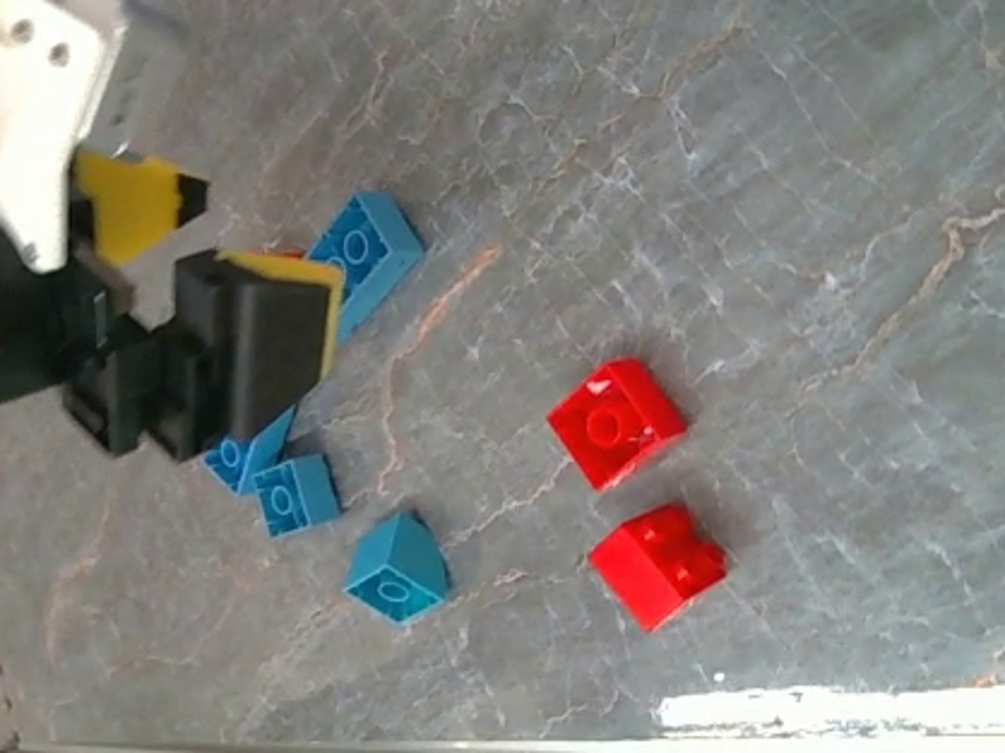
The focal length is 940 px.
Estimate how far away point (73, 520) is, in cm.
62.7
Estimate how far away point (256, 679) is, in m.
0.510
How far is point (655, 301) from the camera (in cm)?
31.6
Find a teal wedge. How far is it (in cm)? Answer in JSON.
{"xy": [397, 566], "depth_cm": 38.4}
